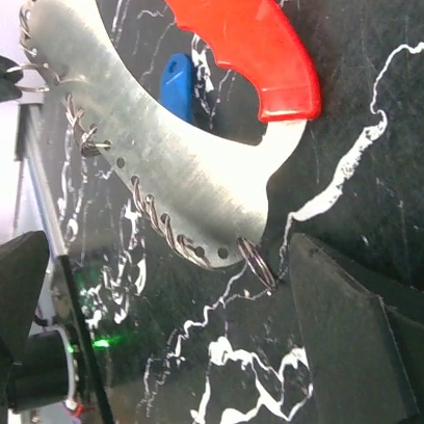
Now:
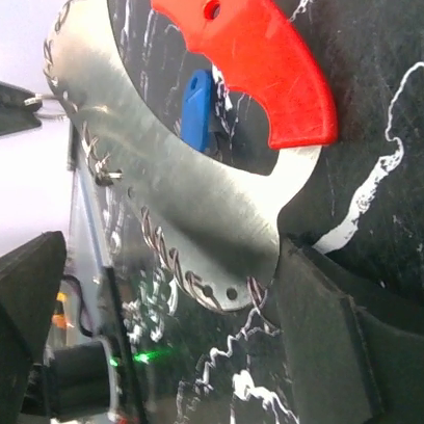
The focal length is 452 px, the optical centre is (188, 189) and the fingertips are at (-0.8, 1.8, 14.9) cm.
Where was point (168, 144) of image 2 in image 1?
[158, 116]
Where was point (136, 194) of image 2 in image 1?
[126, 164]
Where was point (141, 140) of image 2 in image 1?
[130, 112]
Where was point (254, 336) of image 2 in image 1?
[232, 302]
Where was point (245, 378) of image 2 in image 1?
[223, 344]
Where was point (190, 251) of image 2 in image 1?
[181, 215]
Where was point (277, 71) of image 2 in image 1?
[267, 50]
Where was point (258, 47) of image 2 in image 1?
[248, 27]
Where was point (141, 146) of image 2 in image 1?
[130, 118]
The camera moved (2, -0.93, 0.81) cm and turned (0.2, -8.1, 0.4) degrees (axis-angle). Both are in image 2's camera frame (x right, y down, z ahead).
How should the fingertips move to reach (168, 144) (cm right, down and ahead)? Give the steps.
In image 1: (158, 116)
Lens distortion: small
Corrected for the turn = (158, 116) rotated by (-0.2, 8.1, -0.4) degrees = (222, 118)
Disparity in x = 222 - 168 = 54 px
Pixels from centre = 222 - 188 = 34 px
Depth = (focal length × move right - pixels from centre × move ahead) / disparity = (452 × 2 - 34 × 0.81) / 54 = (904 - 27.54) / 54 = 876.46 / 54 = 16.2 cm
Right of the camera = (x - centre x) × depth / focal length = (168 - 188) × 16.2 / 452 = -0.7 cm
Down from the camera = (y - centre y) × depth / focal length = (144 - 189) × 16.2 / 452 = -1.6 cm
From the fingertips = (right, down, depth) - fingertips = (-0.7, -1.6, 16.2) - (-0.8, 1.8, 14.9) = (0.1, -3.4, 1.3) cm
Between the fingers? no
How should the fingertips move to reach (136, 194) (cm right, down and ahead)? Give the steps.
In image 1: (126, 164)
Lens distortion: small
Corrected for the turn = (126, 164) rotated by (-0.2, 8.1, -0.4) degrees = (190, 166)
Disparity in x = 190 - 136 = 54 px
Pixels from centre = 190 - 188 = 2 px
Depth = (focal length × move right - pixels from centre × move ahead) / disparity = (452 × 2 - 2 × 0.81) / 54 = (904 - 1.62) / 54 = 902.38 / 54 = 16.7 cm
Right of the camera = (x - centre x) × depth / focal length = (136 - 188) × 16.7 / 452 = -1.9 cm
Down from the camera = (y - centre y) × depth / focal length = (194 - 189) × 16.7 / 452 = 0.2 cm
From the fingertips = (right, down, depth) - fingertips = (-1.9, 0.2, 16.7) - (-0.8, 1.8, 14.9) = (-1.1, -1.6, 1.8) cm
Between the fingers? no
